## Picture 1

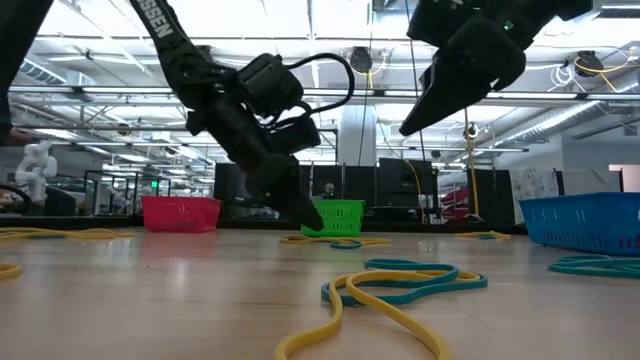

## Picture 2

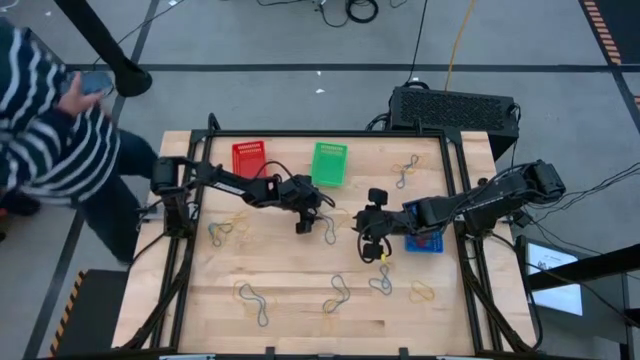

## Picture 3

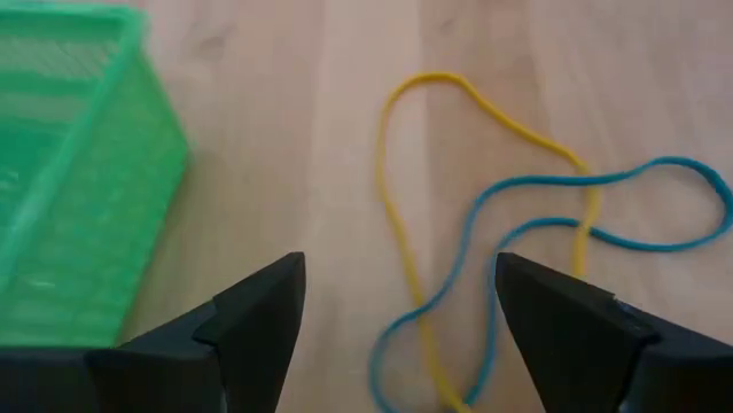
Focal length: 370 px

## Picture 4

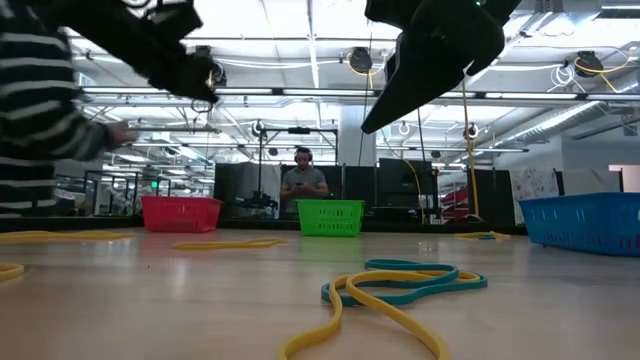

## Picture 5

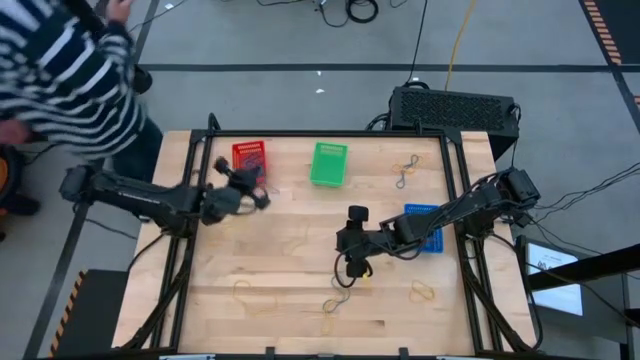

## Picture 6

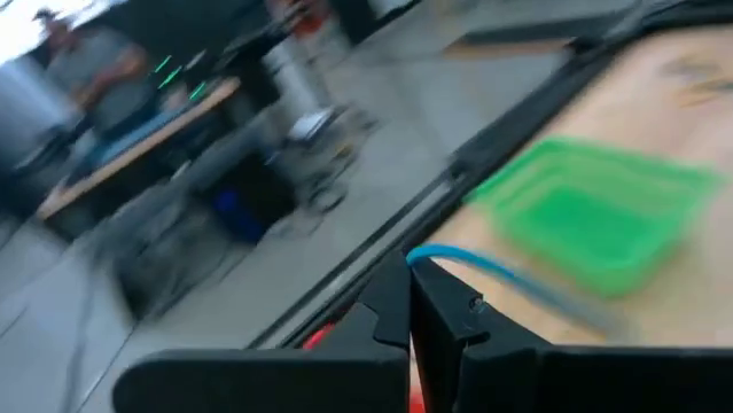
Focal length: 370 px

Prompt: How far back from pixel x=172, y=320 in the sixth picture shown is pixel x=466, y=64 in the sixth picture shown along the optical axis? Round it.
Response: Roughly 1.15 meters.

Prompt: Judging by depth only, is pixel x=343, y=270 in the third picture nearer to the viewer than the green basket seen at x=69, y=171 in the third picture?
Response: No.

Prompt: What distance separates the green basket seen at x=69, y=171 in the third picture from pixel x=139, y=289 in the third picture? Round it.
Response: Somewhere around 0.06 meters.

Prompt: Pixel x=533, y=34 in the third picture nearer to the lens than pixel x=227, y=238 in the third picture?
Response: No.

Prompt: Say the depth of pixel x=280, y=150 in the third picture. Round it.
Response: That's 0.15 meters.

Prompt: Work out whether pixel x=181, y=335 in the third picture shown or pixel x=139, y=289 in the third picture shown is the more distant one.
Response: The more distant is pixel x=139, y=289 in the third picture shown.

